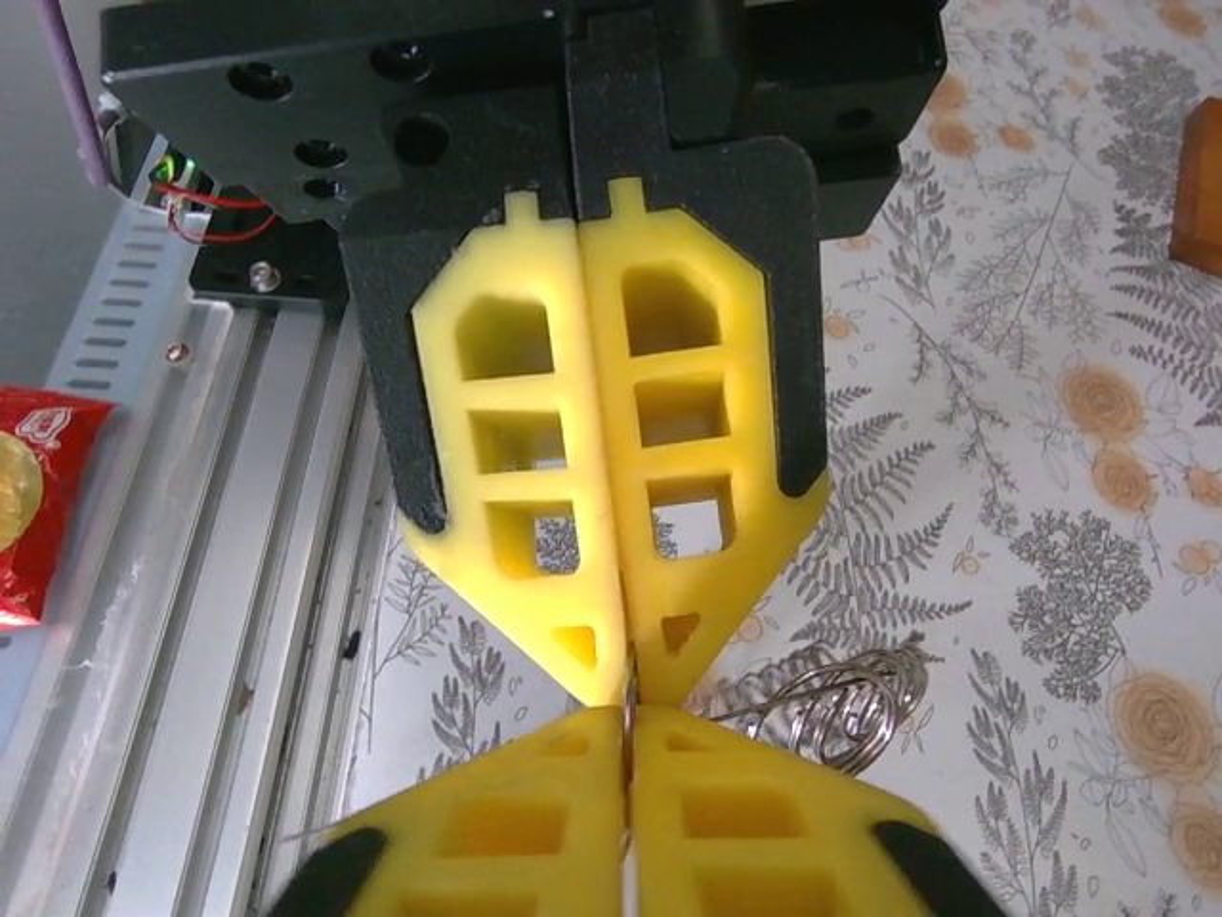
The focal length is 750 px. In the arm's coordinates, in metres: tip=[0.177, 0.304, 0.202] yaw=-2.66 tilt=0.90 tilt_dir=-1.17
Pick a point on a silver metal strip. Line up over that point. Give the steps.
Silver metal strip: pixel (201, 698)
Where the gripper would land: (569, 798)
Error right in the image ≈ -0.134 m
Error up in the image ≈ 0.034 m
Image right, in the arm's axes = (cos(yaw), sin(yaw)) = (cos(-2.66), sin(-2.66)) = (-0.886, -0.463)
Image up, in the arm's axes = (-sin(yaw), cos(yaw)) = (0.463, -0.886)
Move = error right · image right + error up · image up = -0.134 · (-0.886, -0.463) + 0.034 · (0.463, -0.886) = (0.134, 0.032) m
Target = tip + move = (0.177, 0.304) + (0.134, 0.032) = (0.311, 0.336) m
Length of the move = √(0.134² + 0.032²) = 0.138 m
Lined up to begin with (within 0.02 m)? 0.138 ≥ 0.02, so no
